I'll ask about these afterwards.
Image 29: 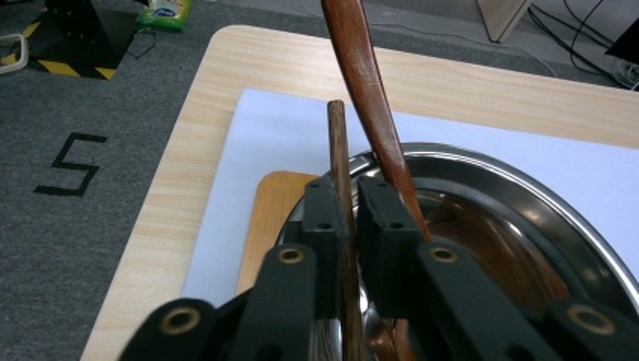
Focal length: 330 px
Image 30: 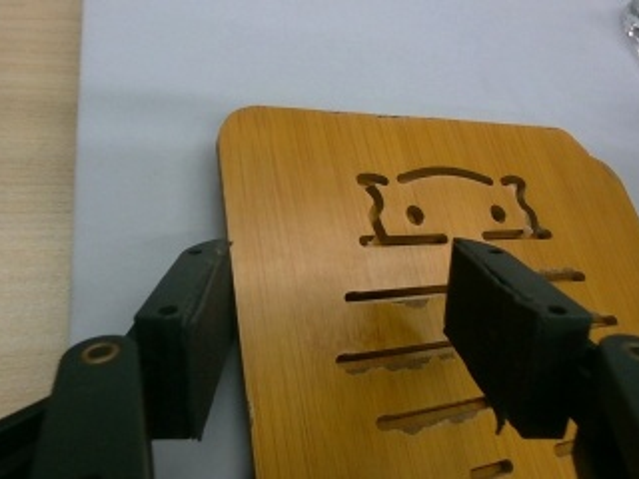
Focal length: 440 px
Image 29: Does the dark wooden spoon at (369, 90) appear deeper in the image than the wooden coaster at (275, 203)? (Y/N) N
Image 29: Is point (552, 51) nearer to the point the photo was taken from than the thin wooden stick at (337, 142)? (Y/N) N
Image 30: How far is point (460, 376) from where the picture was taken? ~0.101m
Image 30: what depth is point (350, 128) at ~0.126m
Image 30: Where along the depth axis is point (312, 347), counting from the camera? ~0.099m
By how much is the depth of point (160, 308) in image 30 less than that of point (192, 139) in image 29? 0.144m
